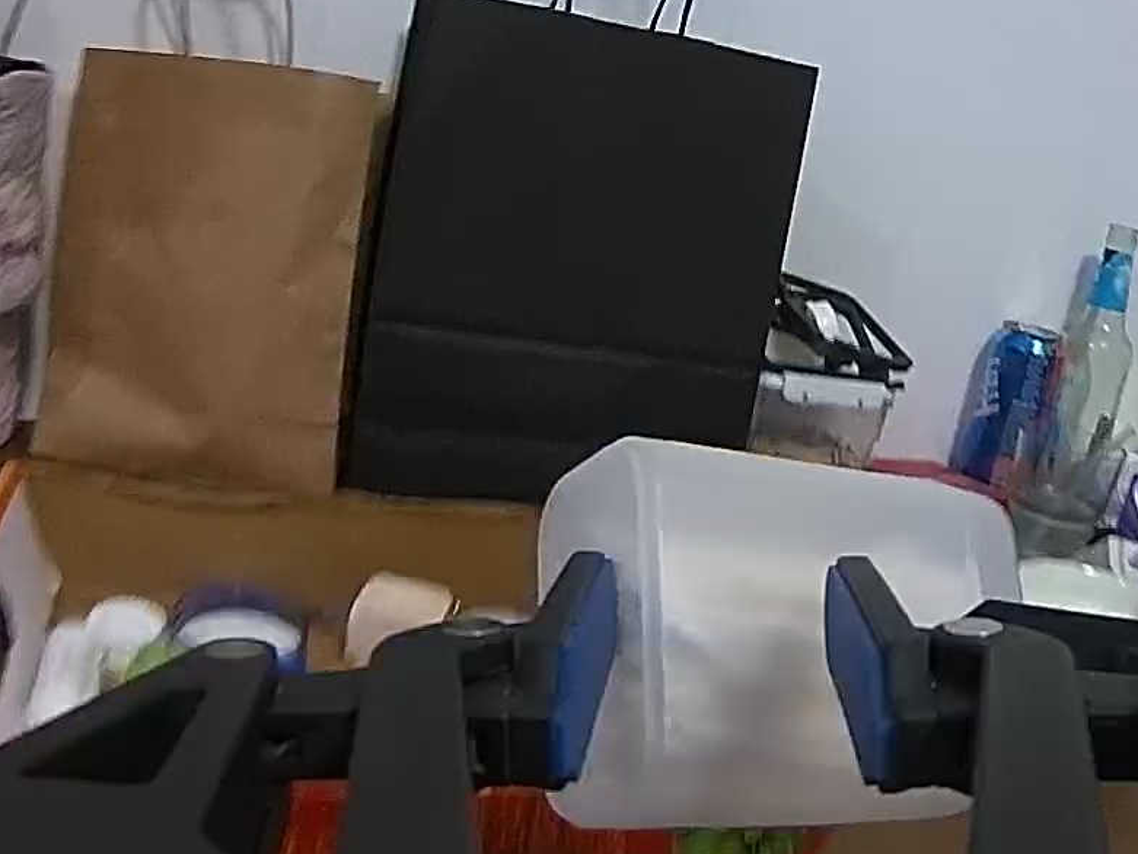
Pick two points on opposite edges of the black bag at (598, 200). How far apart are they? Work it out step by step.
Actual size ≈ 25.3 cm
Endpoints: (385, 161), (786, 235)
Apparent size = √((786 - 385)² + (235 - 161)²) = 408 px
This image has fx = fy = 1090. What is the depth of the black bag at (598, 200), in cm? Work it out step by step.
Distance = focal length × actual size / apparent size = 1090 × 25.3 / 408 = 67.6 cm
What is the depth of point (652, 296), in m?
0.675
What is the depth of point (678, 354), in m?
0.688
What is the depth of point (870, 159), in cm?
83.3
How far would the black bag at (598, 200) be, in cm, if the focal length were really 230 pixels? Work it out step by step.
Distance = focal length × actual size / apparent size = 230 × 25.3 / 408 = 14.3 cm
